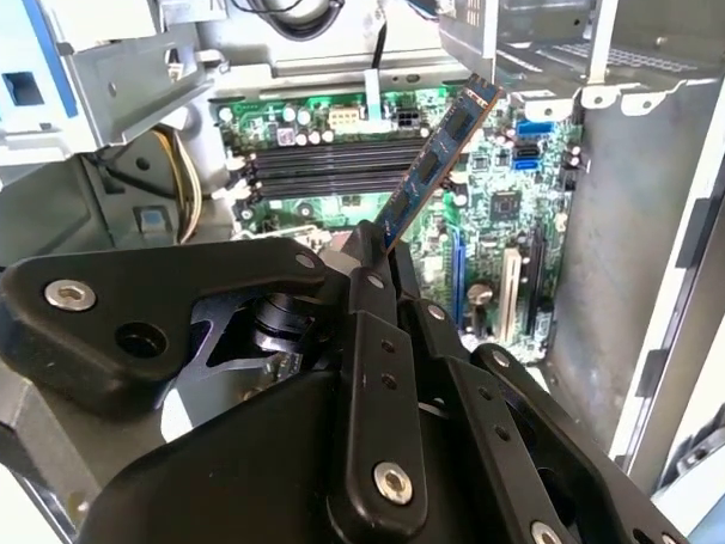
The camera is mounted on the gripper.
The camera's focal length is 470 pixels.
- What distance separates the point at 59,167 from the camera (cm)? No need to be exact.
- approximately 32 cm
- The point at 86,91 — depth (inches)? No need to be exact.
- approximately 7 in
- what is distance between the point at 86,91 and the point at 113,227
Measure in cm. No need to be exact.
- approximately 22 cm
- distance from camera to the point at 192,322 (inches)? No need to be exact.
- approximately 3 in
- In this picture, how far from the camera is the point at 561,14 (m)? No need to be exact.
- approximately 0.29 m
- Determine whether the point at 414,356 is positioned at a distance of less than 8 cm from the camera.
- no
